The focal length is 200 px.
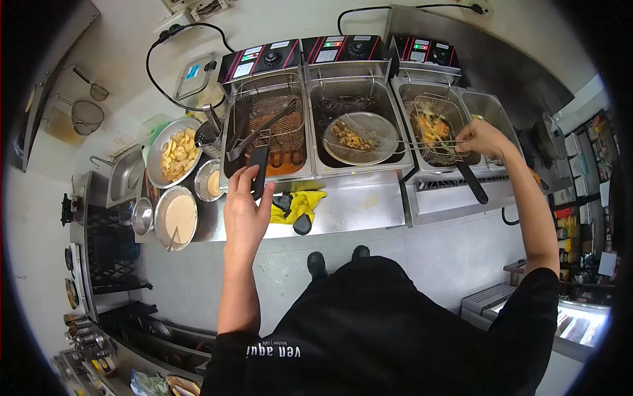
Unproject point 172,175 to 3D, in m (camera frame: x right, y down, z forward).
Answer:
(-0.581, -0.130, 0.665)

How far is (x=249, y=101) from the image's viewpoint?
541mm

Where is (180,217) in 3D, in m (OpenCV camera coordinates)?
(-0.513, 0.040, 0.647)

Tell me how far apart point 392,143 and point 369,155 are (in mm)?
76

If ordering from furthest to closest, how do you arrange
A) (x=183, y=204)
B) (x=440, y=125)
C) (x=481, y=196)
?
(x=183, y=204) > (x=440, y=125) > (x=481, y=196)

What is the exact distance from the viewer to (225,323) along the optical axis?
30.1 centimetres

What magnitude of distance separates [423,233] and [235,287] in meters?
1.425

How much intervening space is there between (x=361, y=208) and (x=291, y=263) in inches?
35.97

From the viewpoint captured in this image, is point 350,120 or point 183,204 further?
point 183,204

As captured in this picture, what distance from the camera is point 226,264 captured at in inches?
11.37

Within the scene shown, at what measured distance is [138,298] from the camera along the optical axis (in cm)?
146.3

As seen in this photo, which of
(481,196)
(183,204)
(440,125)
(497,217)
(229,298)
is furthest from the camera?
(497,217)

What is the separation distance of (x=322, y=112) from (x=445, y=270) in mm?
1473

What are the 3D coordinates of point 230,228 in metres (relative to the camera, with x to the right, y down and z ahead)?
(-0.128, 0.032, 0.285)

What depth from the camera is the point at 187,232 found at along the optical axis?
649mm

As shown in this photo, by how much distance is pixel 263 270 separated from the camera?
4.692 ft

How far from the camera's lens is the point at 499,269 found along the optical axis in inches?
48.56

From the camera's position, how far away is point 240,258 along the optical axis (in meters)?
0.282

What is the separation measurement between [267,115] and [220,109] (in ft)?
0.578

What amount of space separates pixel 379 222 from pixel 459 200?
327 millimetres

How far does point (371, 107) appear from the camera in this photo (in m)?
0.625

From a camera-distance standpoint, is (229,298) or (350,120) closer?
(229,298)

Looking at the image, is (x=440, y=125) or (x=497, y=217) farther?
(x=497, y=217)
